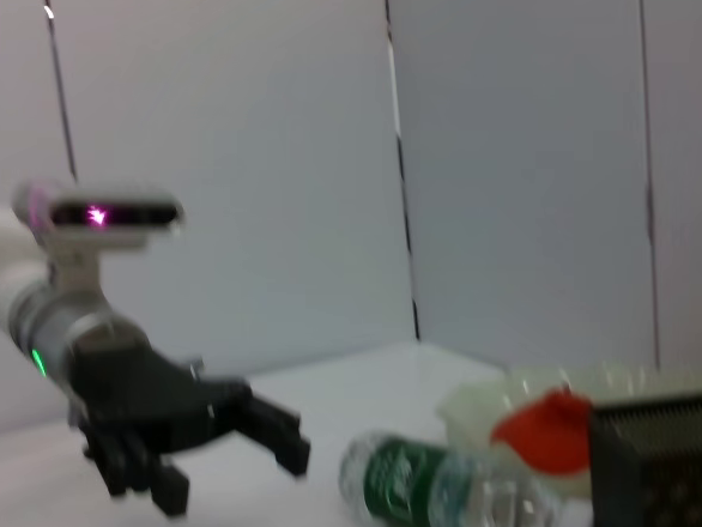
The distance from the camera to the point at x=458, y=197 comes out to 33.8 inches.
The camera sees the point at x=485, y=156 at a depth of 31.5 inches.
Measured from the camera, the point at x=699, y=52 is 21.5 inches away.
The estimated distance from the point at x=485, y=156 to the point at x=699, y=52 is 11.0 inches.
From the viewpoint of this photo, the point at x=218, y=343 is 35.7 inches away.
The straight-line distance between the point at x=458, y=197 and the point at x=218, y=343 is 13.6 inches.
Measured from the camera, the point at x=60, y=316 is 16.1 inches away.
